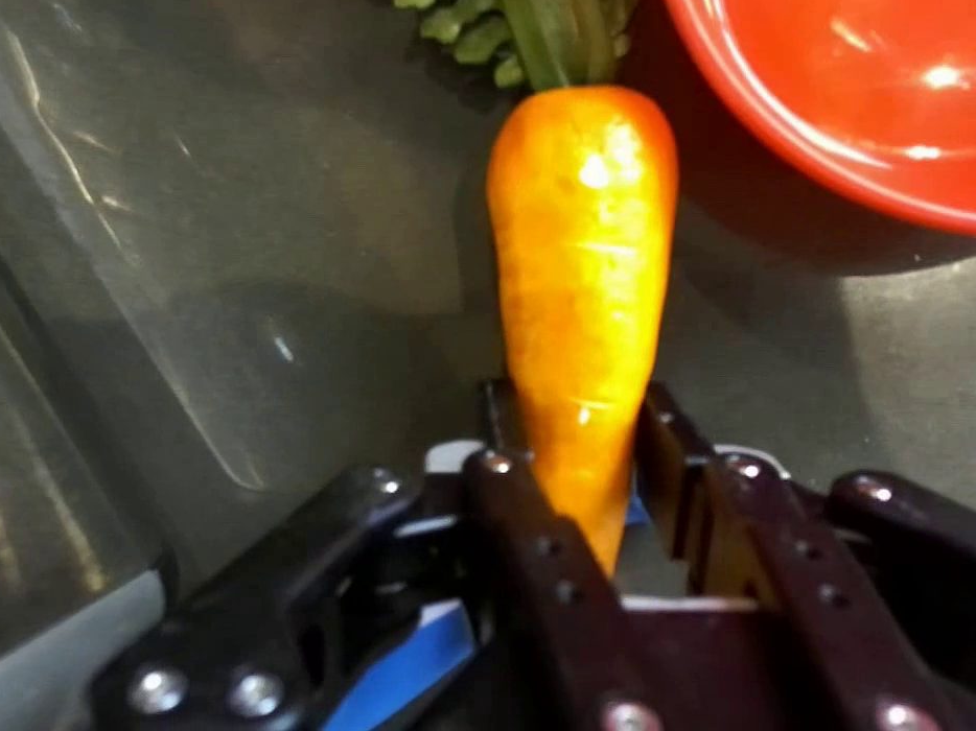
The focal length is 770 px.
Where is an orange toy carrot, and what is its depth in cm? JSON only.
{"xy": [587, 230], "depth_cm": 14.9}
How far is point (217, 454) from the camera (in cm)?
21.4
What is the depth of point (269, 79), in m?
0.203
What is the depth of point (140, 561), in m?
0.175
